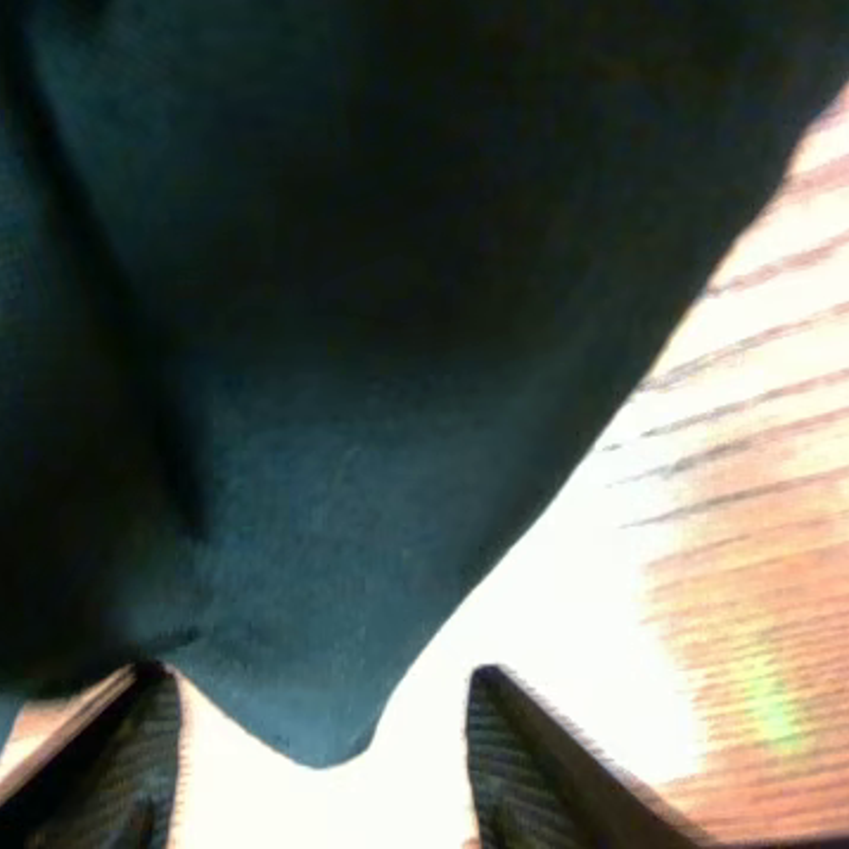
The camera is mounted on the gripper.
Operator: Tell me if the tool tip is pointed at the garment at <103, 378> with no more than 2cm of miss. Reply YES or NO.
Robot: NO
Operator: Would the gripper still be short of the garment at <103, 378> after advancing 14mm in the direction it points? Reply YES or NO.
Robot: YES
